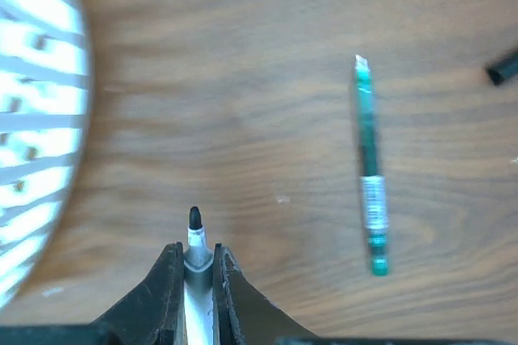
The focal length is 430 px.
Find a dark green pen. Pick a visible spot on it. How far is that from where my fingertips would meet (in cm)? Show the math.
Where the fingertips would meet: pixel (199, 254), depth: about 14.9 cm
Dark green pen: pixel (370, 209), depth: about 23.9 cm
Ahead = object depth - fingertip depth = 23.9 - 14.9 = 9.0 cm
Right of the fingertips: about 9.6 cm
Down from the fingertips: about -1.5 cm
Total distance = sqrt(ahead^2 + right^2 + down^2) = sqrt(9.0^2 + 9.6^2 + (-1.5)^2) = 13.2 cm
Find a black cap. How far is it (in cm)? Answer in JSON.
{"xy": [514, 58], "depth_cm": 21.7}
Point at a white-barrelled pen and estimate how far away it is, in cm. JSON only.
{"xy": [195, 233], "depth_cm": 14.2}
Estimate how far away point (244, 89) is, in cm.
24.4
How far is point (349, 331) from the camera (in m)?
0.262
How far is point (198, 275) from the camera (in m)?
0.141
